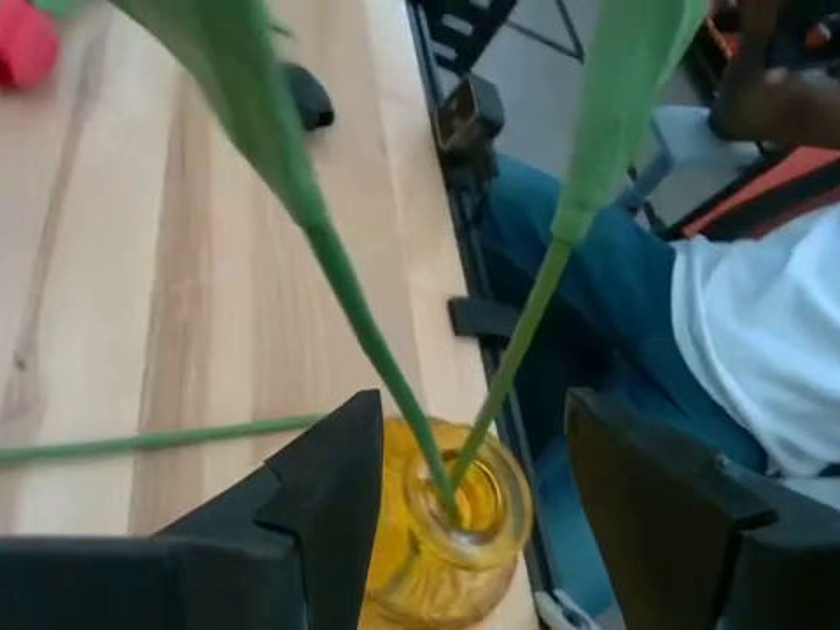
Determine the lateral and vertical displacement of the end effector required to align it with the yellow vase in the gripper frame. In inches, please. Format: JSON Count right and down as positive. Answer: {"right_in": -0.1, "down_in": 2.8}
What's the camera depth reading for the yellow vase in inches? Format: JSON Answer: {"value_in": 6.8}
